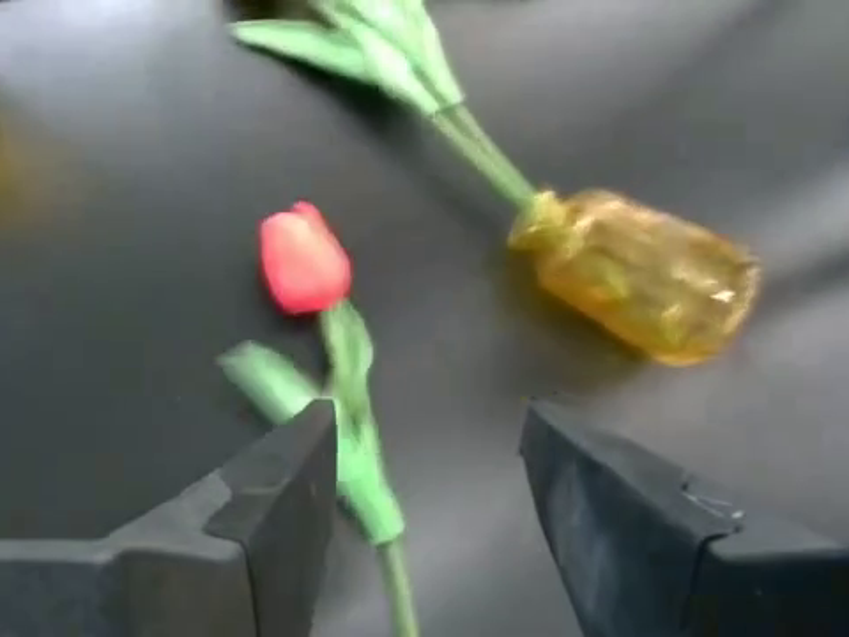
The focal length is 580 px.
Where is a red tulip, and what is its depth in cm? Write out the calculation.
Position in the image: (305, 262)
Edges: (278, 212), (326, 309)
Size in pixels = √((326 − 278)² + (309 − 212)²) = 108 px
Real size ≈ 4.7 cm
Depth = focal length × real size ÷ size in pixels = 580 × 4.7 ÷ 108 = 25.2 cm
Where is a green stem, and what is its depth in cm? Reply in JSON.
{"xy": [400, 593], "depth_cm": 24.6}
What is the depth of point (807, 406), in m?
0.339
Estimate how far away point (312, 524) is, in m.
0.083
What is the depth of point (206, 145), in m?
0.285
